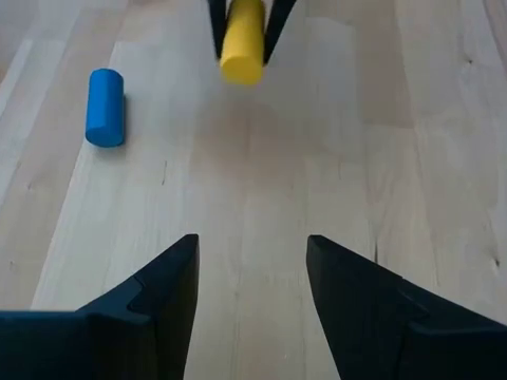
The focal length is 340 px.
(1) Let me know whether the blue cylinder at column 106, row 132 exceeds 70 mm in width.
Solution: no
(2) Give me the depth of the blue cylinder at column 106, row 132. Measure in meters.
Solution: Somewhere near 0.266 m.
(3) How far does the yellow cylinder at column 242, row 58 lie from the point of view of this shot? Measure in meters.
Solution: Depth: 0.227 m.
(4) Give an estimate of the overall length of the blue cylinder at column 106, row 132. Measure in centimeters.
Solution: It's about 6.6 cm long.
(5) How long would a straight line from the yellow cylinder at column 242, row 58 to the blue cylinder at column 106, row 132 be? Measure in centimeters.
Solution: 11.8 cm or so.
